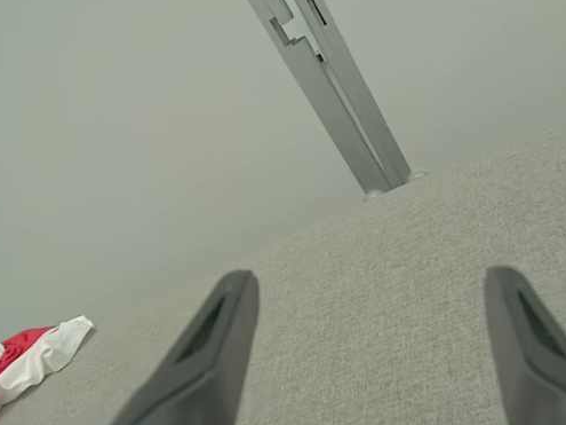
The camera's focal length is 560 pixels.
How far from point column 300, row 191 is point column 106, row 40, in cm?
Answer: approx 31.9 cm
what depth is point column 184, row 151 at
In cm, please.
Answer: 82.8 cm or so.
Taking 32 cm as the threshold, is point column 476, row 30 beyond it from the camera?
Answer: yes
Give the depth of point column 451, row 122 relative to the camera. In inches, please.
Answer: It's about 28.8 in away.
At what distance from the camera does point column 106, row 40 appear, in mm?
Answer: Estimated at 766 mm.
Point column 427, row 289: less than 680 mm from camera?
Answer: yes
